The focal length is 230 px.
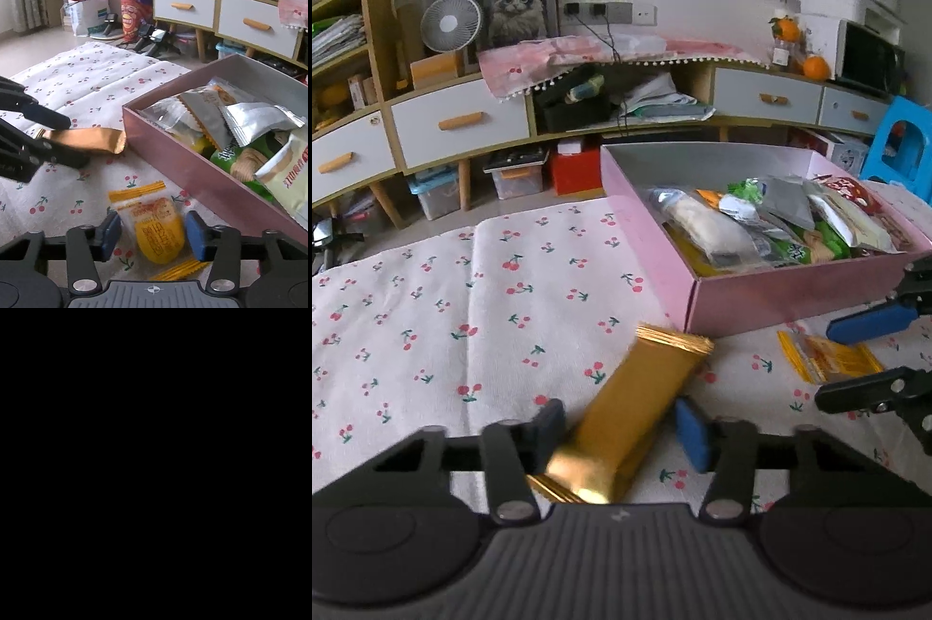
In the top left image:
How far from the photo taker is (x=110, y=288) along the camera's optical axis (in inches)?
2.13

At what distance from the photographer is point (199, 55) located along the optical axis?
113.0 centimetres

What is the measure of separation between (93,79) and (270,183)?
11.14 inches

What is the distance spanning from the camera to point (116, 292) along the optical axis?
5.3cm

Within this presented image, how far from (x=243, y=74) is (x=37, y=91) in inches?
11.64

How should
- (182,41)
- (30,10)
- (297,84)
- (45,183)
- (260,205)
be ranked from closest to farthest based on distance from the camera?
1. (260,205)
2. (45,183)
3. (297,84)
4. (182,41)
5. (30,10)

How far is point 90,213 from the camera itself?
0.549 ft

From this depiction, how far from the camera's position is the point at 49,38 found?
170.4 cm

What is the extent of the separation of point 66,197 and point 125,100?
0.481ft

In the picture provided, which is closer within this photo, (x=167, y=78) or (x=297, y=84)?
(x=297, y=84)

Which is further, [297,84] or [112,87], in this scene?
[112,87]

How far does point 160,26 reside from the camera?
1175 millimetres

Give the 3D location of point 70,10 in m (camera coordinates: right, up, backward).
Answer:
(-0.639, 1.110, -1.483)

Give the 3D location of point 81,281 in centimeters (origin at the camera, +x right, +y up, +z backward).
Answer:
(-2.0, -3.6, -5.7)

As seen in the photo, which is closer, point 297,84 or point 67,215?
point 67,215

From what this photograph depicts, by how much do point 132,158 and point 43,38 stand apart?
6.688 ft

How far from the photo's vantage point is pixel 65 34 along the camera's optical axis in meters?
1.726

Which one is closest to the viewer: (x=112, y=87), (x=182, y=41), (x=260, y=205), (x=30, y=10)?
(x=260, y=205)

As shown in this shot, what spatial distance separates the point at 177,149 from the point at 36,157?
3.82 inches

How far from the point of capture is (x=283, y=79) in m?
0.250

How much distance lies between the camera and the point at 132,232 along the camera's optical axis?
0.145 m

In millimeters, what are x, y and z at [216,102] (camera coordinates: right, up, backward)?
(48, 40, -173)

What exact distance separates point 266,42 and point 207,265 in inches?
37.66
